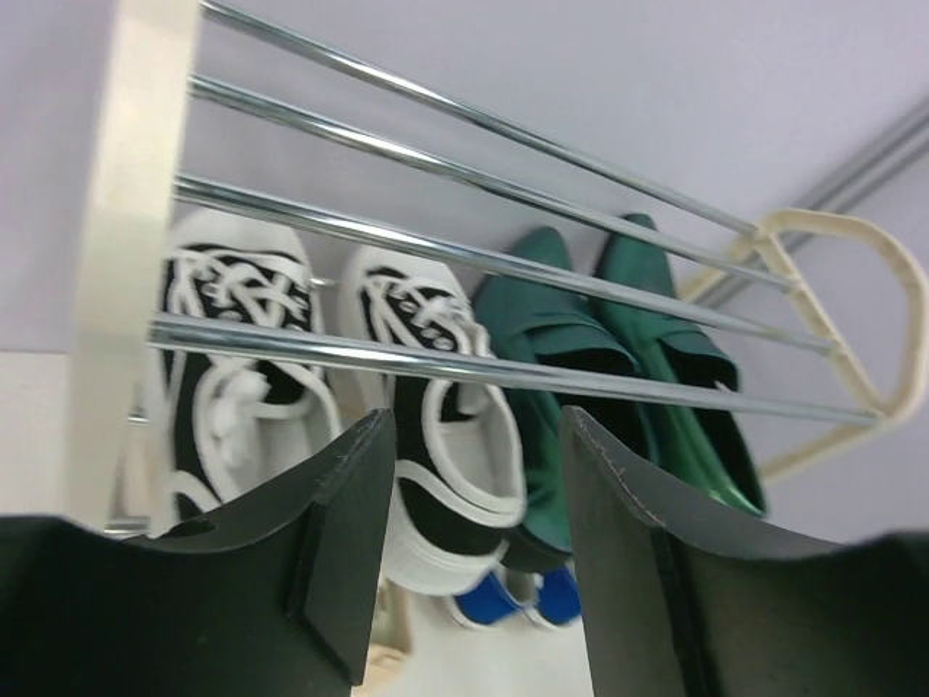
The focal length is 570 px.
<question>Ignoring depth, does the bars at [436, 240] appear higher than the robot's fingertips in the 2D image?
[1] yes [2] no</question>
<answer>1</answer>
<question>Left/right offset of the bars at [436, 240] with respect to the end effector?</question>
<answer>1.6 cm to the left</answer>
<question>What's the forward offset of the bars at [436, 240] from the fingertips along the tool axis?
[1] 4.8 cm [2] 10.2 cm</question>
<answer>2</answer>
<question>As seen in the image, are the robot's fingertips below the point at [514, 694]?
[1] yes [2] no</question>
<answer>2</answer>
